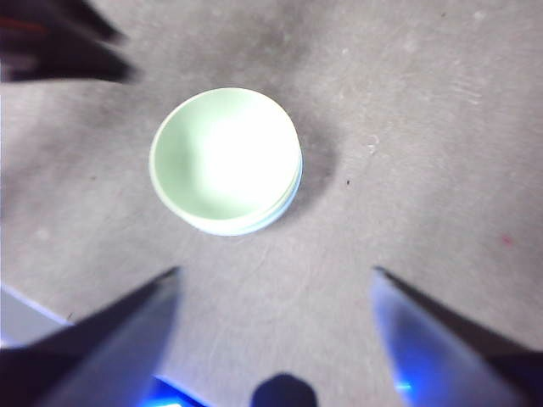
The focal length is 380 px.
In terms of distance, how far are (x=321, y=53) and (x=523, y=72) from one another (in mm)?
223

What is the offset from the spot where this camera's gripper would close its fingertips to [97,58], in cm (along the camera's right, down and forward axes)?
(-11.2, -11.5, 10.5)

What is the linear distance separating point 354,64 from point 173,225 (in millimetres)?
281

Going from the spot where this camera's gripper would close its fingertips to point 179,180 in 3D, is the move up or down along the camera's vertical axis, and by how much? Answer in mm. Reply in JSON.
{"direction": "up", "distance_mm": 47}

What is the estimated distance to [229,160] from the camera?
1.354 feet

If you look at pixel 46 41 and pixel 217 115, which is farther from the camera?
pixel 217 115

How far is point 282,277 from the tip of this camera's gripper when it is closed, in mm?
261

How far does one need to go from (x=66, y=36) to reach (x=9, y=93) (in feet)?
1.28

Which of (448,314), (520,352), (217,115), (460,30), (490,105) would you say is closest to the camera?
(520,352)

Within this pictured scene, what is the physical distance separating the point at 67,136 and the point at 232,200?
248 mm

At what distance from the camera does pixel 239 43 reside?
19.26 inches

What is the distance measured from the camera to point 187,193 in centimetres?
37.4

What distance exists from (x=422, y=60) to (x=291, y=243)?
25.9 cm

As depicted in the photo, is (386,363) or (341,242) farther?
(341,242)

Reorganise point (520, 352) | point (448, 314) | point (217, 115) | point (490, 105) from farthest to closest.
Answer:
point (490, 105)
point (217, 115)
point (448, 314)
point (520, 352)

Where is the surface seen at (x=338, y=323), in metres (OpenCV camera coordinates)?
(0.057, 0.117, 0.368)

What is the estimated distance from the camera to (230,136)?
1.329 ft

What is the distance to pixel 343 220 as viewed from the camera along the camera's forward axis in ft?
1.30

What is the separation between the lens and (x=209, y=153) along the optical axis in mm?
404

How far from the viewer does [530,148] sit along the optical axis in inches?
15.33

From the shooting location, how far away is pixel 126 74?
25.4cm

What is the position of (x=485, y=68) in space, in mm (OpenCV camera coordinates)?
(229, -148, 425)

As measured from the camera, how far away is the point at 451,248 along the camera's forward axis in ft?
1.22

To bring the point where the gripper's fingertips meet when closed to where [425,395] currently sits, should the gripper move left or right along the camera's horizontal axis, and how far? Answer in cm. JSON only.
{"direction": "right", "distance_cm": 2.7}

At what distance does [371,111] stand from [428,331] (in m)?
0.38

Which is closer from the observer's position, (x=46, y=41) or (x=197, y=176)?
(x=46, y=41)

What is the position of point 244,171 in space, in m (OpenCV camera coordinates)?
(-0.036, -0.033, 0.413)
